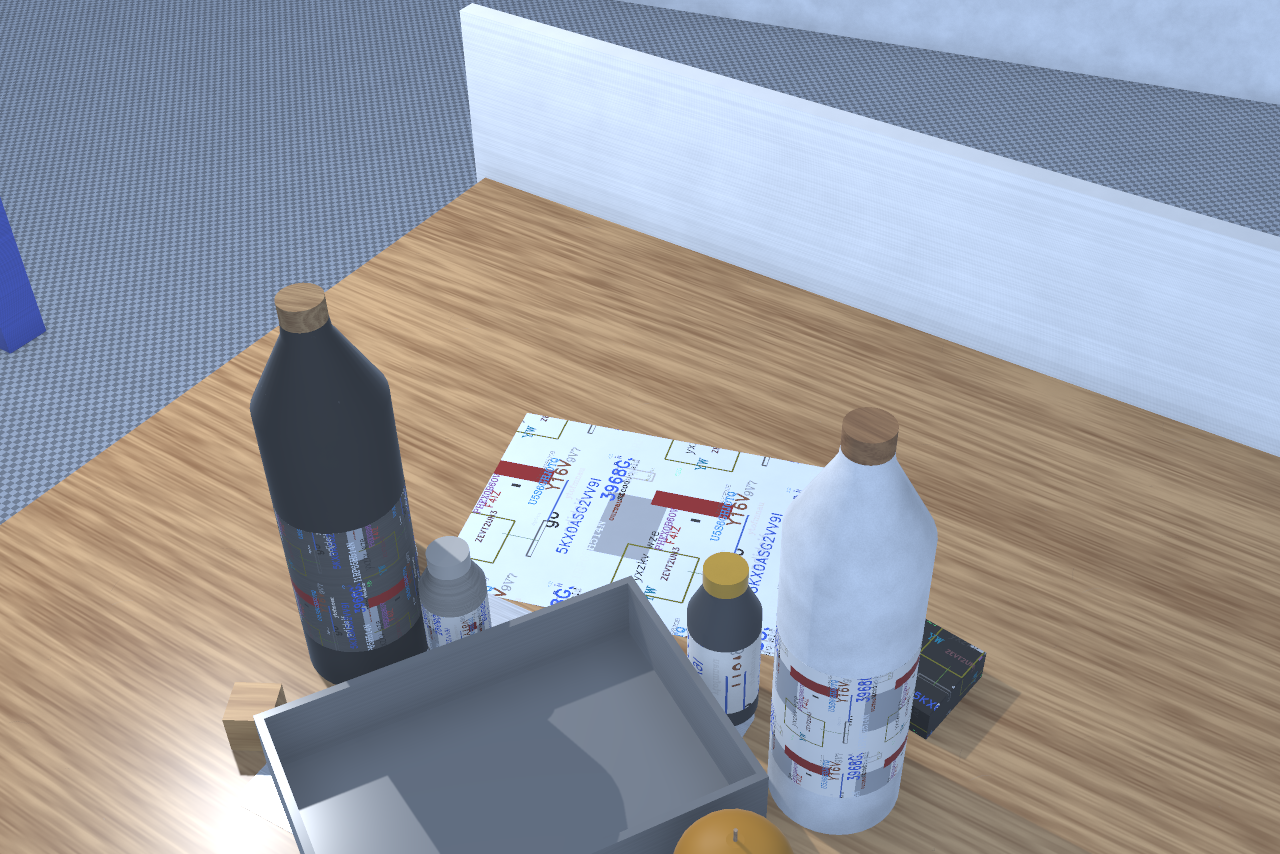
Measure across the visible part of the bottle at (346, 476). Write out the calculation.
Actual span ≈ 8.6 cm
Edge pixels: (270, 495), (401, 463)
Span in pixels = √((401 - 270)² + (495 - 463)²) = 135 px
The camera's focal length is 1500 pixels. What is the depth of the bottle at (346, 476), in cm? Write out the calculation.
Depth = focal length × actual span / span in pixels = 1500 × 8.6 / 135 = 95.6 cm
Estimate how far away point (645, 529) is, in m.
1.19
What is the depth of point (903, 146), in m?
1.28
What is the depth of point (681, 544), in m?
1.18
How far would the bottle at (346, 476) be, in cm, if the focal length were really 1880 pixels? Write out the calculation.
Depth = focal length × actual span / span in pixels = 1880 × 8.6 / 135 = 119.8 cm
